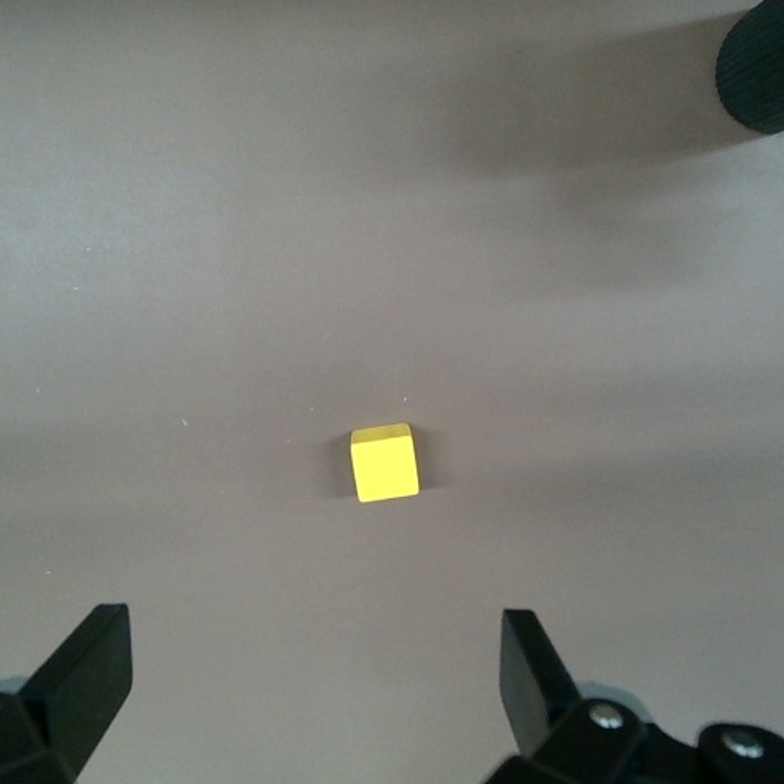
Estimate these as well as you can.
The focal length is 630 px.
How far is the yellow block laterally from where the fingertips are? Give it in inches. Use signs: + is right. 1.1
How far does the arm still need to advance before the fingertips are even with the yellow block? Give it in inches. 13.0
